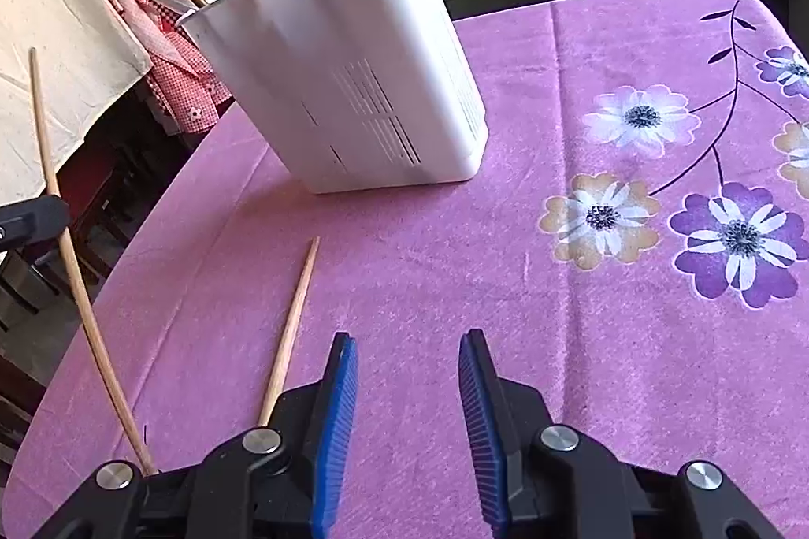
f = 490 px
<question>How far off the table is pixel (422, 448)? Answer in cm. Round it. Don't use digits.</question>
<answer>zero centimetres</answer>
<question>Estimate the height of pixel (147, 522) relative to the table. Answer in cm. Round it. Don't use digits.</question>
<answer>thirteen centimetres</answer>
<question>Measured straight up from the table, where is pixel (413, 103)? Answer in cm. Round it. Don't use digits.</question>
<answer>six centimetres</answer>
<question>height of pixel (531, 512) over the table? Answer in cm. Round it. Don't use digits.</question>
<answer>eleven centimetres</answer>
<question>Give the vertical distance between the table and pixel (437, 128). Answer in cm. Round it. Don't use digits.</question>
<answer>four centimetres</answer>
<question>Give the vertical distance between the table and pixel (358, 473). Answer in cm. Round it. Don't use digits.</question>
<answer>zero centimetres</answer>
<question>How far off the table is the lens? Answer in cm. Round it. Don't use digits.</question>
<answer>nineteen centimetres</answer>
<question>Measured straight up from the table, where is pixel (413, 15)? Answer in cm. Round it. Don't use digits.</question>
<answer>eleven centimetres</answer>
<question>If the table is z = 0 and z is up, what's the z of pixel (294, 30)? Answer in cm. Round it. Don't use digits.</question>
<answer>twelve centimetres</answer>
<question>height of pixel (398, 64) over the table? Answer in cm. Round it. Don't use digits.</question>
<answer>nine centimetres</answer>
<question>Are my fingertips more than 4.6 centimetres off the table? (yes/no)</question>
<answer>yes</answer>
